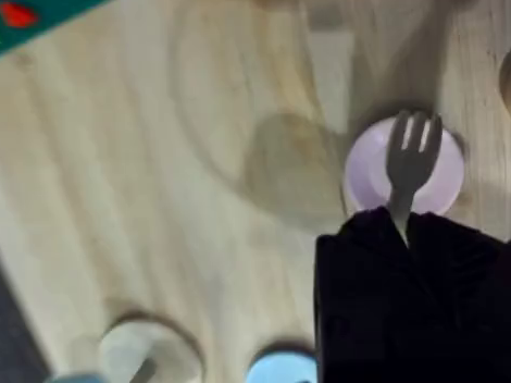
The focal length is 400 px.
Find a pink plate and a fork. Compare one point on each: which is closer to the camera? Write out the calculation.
Pink plate: pixel (440, 178), depth: about 27.3 cm
Fork: pixel (410, 155), depth: about 19.3 cm
Depths: 19.3 < 27.3
Closer to the camera: fork
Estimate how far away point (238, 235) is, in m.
0.317
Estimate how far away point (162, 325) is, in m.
0.347
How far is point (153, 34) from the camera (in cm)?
27.8
